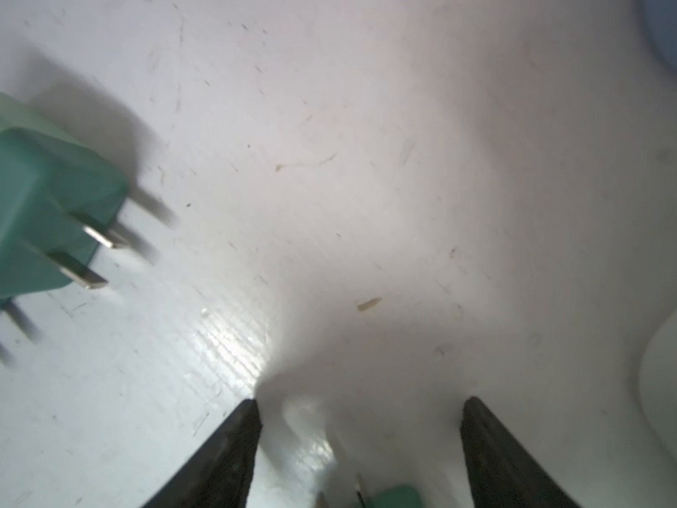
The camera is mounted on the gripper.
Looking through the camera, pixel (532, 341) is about 0.091 metres away.
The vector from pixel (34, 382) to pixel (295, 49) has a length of 0.133 metres.
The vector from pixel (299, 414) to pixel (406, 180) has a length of 0.082 metres.
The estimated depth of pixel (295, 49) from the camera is 0.089 metres.
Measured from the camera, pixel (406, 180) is 0.090 metres away.
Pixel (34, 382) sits 0.104 metres from the camera.
